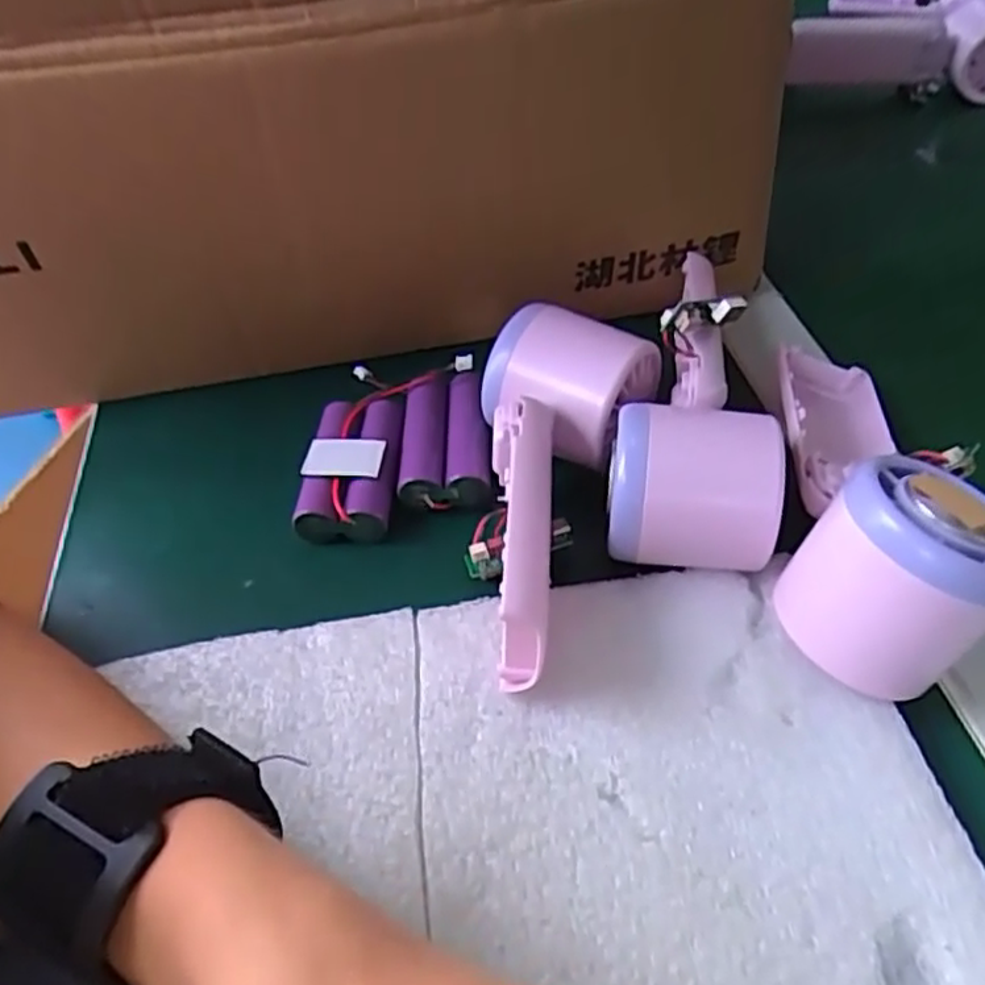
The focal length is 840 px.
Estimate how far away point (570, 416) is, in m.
0.273
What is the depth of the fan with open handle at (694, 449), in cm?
31.3
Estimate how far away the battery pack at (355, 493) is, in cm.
34.1
